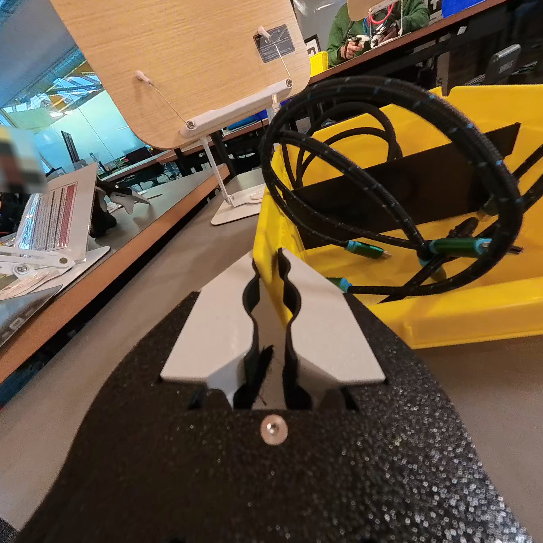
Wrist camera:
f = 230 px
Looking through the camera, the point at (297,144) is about 0.119m away.
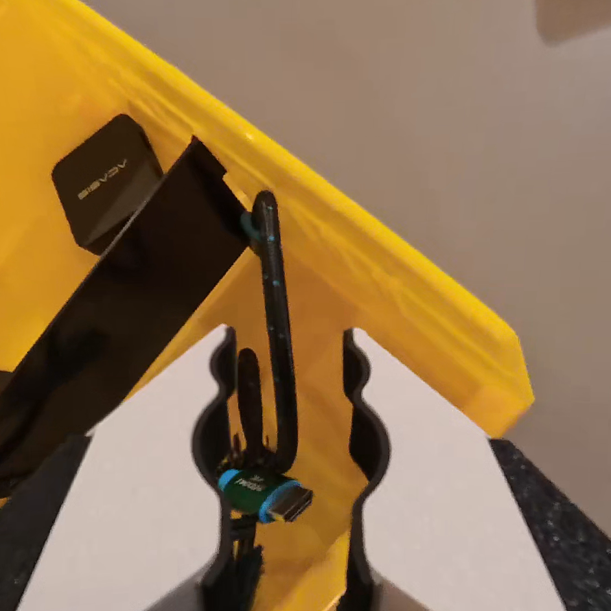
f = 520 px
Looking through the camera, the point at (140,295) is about 0.233m away.
